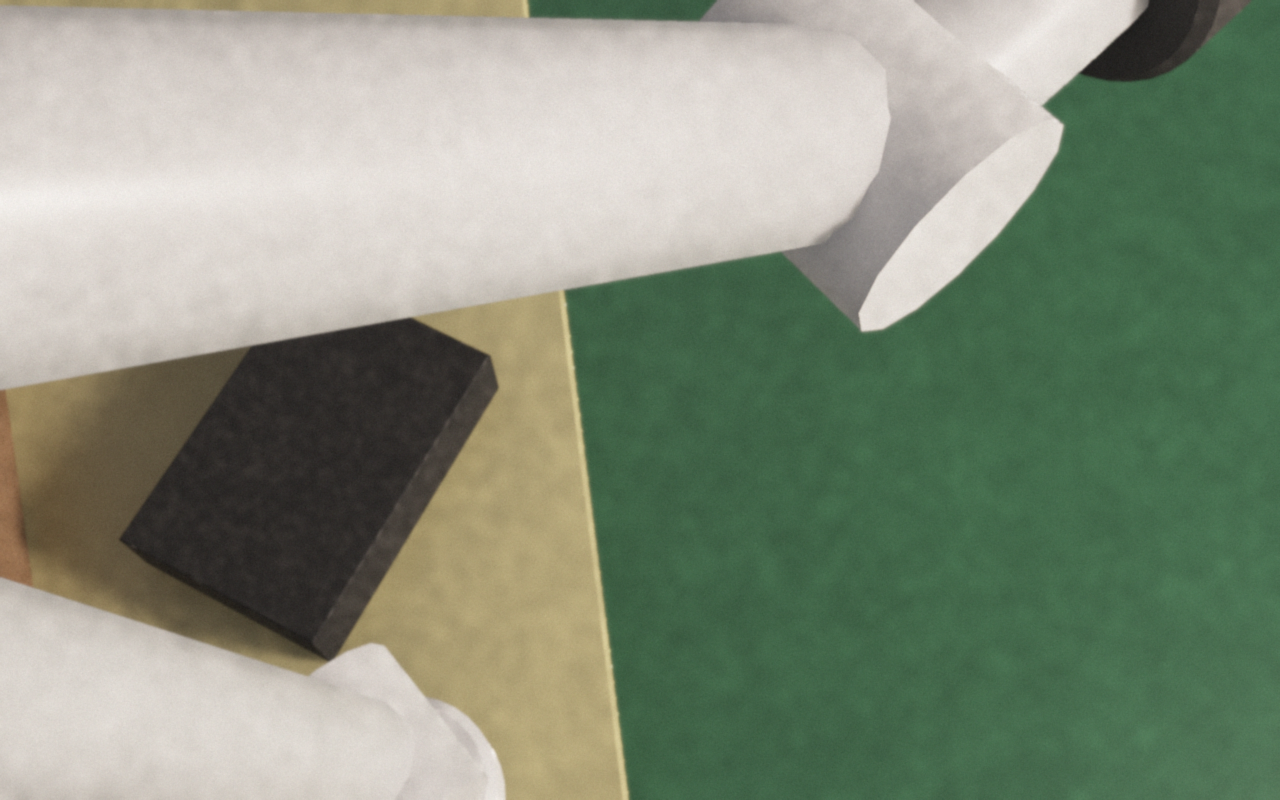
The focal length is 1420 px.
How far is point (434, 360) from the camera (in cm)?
60.3
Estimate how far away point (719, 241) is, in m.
0.233
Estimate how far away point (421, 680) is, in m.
0.587
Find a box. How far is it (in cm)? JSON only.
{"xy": [314, 474], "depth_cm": 58.3}
